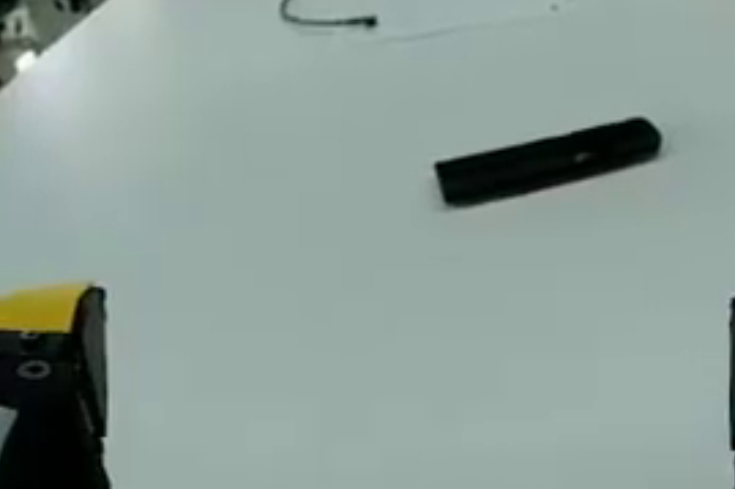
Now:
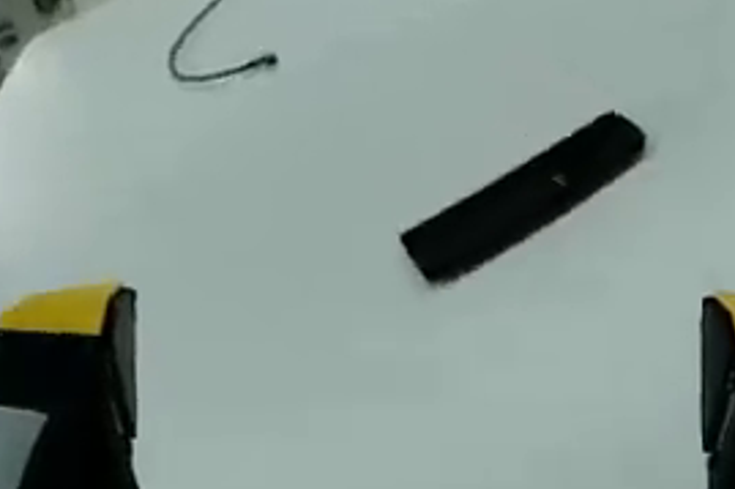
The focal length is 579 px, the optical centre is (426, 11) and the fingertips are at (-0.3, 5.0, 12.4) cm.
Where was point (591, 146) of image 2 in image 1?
[614, 137]
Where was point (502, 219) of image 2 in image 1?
[525, 171]
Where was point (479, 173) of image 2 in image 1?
[518, 138]
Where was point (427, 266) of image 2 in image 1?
[451, 192]
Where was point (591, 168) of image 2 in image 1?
[611, 153]
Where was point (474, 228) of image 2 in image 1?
[499, 172]
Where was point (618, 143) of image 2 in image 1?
[639, 140]
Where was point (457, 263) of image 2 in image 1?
[478, 195]
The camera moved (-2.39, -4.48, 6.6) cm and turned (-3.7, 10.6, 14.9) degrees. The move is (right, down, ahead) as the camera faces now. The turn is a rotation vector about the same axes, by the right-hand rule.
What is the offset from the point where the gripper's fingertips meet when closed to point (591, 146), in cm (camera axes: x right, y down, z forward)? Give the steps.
Same point in image 1: (614, 137)
Lens distortion: small
With the camera's turn undone = (614, 137) rotated by (3.7, -10.6, -14.9) degrees = (521, 58)
Disparity in y = 58 - 146 = -88 px
Pixels from centre = 58 - 11 = 47 px
Depth = (focal length · move down - pixels from centre · move ahead) / disparity = (579 · (-4.48) - 47 · 6.6) / (-88) = (-2593.92 - 310.2) / (-88) = -2904.12 / (-88) = 33.0 cm
Right of the camera ≈ 9.9 cm
Down from the camera ≈ 8.1 cm
Offset = (right, down, depth) - fingertips = (9.9, 8.1, 33.0) - (-0.3, 5.0, 12.4) = (10.2, 3.1, 20.6) cm
Is that point where the fingertips would close? no
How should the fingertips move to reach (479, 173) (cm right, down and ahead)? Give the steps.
Same point in image 1: (518, 138)
Lens distortion: small
With the camera's turn undone = (518, 138) rotated by (3.7, -10.6, -14.9) degrees = (435, 84)
Disparity in y = 84 - 173 = -89 px
Pixels from centre = 84 - 11 = 73 px
Depth = (focal length · move down - pixels from centre · move ahead) / disparity = (579 · (-4.48) - 73 · 6.6) / (-89) = (-2593.92 - 481.8) / (-89) = -3075.72 / (-89) = 34.6 cm
Right of the camera ≈ 3.2 cm
Down from the camera ≈ 9.9 cm
Offset = (right, down, depth) - fingertips = (3.2, 9.9, 34.6) - (-0.3, 5.0, 12.4) = (3.5, 4.9, 22.2) cm
Is that point where the fingertips would close? no
